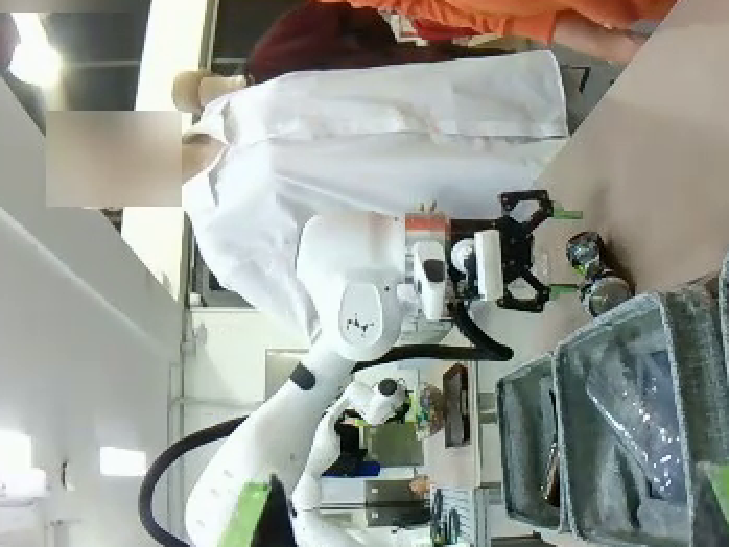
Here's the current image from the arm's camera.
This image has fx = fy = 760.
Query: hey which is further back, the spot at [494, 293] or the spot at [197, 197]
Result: spot at [197, 197]
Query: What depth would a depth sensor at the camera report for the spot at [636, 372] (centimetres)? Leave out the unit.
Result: 77.0
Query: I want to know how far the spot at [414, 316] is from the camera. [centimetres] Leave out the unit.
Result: 89.2
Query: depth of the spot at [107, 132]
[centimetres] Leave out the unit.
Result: 148.6
